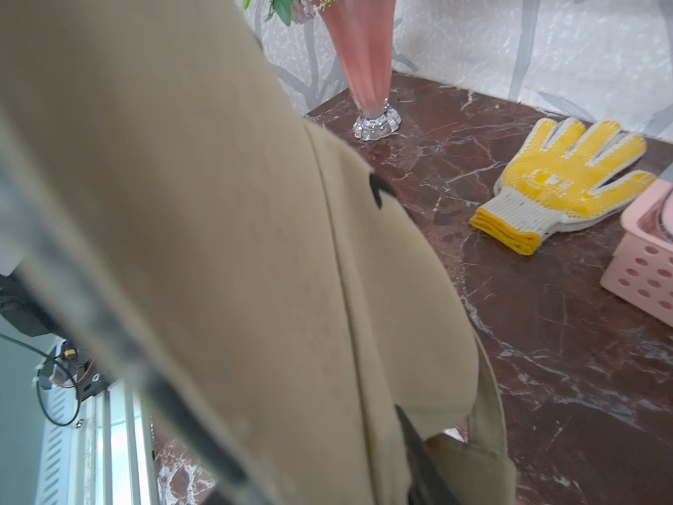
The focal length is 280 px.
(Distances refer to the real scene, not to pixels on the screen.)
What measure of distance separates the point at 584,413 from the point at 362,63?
485mm

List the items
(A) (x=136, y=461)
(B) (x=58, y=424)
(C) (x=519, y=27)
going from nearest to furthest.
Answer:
(A) (x=136, y=461) < (B) (x=58, y=424) < (C) (x=519, y=27)

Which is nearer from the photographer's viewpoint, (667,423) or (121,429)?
(667,423)

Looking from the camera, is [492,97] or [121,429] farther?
[492,97]

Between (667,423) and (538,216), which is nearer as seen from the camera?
(667,423)

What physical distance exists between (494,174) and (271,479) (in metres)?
0.461

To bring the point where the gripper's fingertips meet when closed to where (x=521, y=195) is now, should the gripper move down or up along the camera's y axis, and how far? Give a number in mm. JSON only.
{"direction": "up", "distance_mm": 118}

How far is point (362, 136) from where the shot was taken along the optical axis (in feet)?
1.826

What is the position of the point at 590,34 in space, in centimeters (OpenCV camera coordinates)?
(35.3, -28.2, 40.4)

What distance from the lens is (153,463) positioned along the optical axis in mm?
302

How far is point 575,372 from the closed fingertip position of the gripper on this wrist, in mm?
270

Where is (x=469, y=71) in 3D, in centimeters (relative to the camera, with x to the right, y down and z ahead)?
(26.6, -33.8, 57.7)

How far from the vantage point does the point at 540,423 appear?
24.1cm

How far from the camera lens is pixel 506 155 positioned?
432 mm

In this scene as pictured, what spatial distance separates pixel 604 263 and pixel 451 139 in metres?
0.278

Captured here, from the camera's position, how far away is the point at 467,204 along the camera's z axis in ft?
1.304

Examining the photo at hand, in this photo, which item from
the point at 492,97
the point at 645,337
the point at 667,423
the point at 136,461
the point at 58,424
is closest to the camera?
the point at 667,423

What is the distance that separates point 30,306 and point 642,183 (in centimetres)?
71.3

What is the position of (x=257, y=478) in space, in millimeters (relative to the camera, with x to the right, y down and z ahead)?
(-18, 47, 62)

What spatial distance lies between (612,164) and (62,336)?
754mm

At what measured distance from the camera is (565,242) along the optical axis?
0.328 metres

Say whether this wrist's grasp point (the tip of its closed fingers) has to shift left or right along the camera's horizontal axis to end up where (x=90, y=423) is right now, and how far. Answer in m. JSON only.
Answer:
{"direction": "left", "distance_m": 0.309}

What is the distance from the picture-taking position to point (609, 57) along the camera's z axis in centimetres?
40.0

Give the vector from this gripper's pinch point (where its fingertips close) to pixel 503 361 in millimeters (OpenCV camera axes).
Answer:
(161, 46, 179)

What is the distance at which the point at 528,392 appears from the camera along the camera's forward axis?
25.5 cm

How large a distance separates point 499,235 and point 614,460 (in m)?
0.208

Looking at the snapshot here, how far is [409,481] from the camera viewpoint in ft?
0.210
